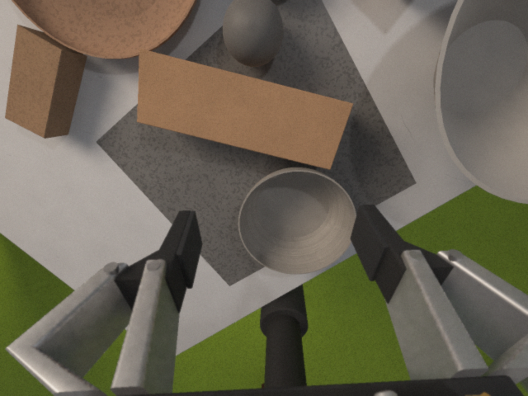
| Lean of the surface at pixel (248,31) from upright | 79 deg |
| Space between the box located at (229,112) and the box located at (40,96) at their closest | 4.0 inches |
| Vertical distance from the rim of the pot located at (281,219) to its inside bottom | 2.5 inches |
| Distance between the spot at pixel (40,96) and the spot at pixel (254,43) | 10.7 inches |
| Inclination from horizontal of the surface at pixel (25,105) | 0 deg |
